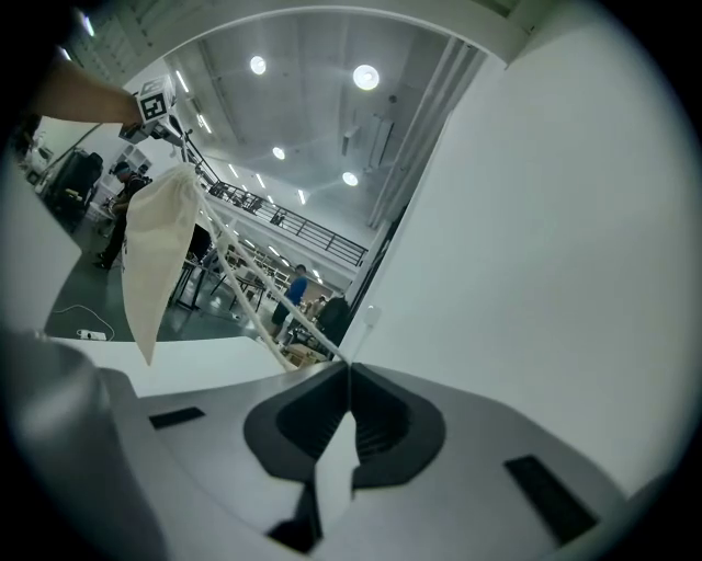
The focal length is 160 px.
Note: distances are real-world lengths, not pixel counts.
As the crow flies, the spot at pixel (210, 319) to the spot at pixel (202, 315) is 0.17 m.
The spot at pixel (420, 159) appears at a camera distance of 3.15 m.
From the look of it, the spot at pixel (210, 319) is 2.35 m from the camera.
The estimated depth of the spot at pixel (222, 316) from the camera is 2.81 m.
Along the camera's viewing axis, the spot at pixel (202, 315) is 2.31 m out.
